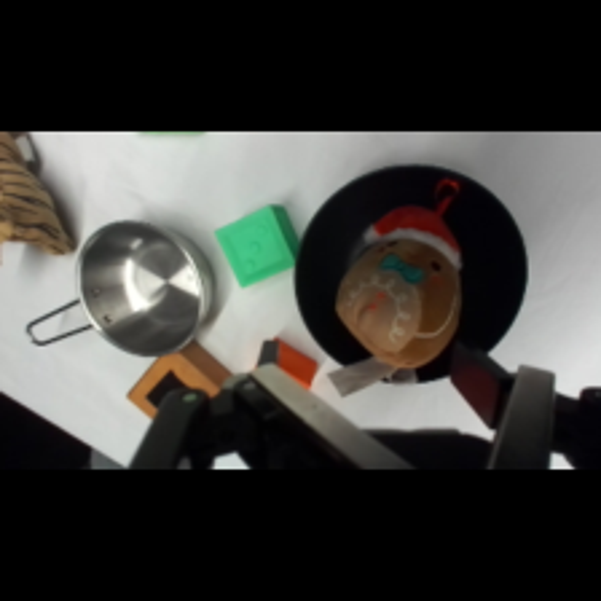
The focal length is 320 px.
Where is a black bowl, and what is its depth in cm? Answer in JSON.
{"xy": [503, 261], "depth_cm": 25.7}
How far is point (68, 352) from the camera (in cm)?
40.2
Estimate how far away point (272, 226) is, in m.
0.274
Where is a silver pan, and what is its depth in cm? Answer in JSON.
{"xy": [143, 288], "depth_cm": 35.9}
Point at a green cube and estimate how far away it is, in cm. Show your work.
Location: (258, 245)
Edge pixels: (246, 215), (275, 273)
Span in the image = √((275 − 246)² + (273 − 215)²) = 65 px
Actual span ≈ 5.4 cm
Depth = focal length × actual span / span in the image = 320 × 5.4 / 65 = 26.6 cm
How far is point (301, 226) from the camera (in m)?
0.317
